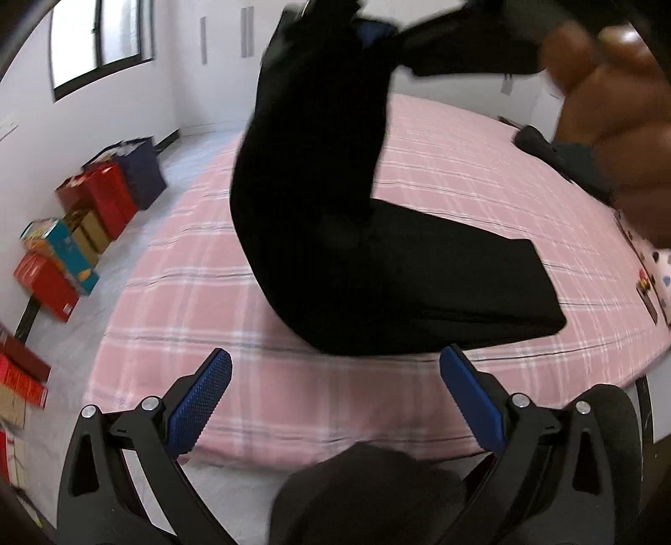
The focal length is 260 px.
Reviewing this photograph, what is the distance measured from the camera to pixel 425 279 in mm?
289

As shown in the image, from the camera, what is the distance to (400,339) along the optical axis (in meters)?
0.242

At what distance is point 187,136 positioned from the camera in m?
2.098

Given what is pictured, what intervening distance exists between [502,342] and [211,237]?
1.303 ft

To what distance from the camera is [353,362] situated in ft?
0.753

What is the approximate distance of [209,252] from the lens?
1.021 feet

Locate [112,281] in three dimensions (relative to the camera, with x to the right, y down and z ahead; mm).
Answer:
(-1069, 38, 904)

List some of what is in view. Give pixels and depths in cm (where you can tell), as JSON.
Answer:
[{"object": "heart-print pillow", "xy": [664, 273]}, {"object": "black pants", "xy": [419, 273], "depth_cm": 29.5}, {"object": "pink plaid bed", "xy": [461, 167], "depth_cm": 57.7}]

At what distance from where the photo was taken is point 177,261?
29.8 cm

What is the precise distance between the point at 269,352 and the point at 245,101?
8.100 feet

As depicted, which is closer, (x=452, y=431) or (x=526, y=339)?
(x=452, y=431)

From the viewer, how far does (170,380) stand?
0.653 ft

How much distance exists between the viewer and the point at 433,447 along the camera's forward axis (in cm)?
18.0

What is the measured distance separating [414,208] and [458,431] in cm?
34.0

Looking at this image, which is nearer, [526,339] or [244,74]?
[526,339]

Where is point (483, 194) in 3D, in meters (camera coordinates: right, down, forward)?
(0.335, -0.179, 0.492)

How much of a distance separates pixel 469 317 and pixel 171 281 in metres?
0.359

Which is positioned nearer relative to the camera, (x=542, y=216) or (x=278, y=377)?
(x=278, y=377)
